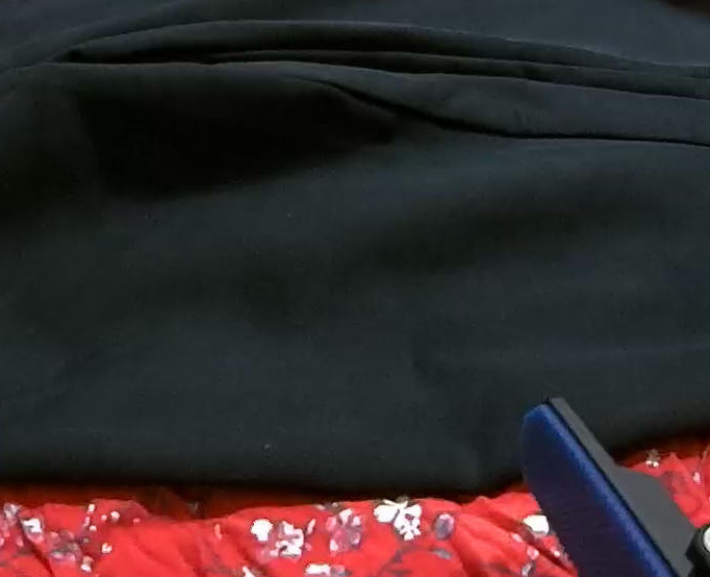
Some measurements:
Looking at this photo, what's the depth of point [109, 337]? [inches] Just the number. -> 7
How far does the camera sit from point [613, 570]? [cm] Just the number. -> 8
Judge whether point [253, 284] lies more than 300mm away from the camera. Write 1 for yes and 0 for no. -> 0
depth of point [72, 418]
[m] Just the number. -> 0.15
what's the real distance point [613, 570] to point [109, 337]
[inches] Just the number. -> 6
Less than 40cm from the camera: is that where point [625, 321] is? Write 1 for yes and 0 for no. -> 1
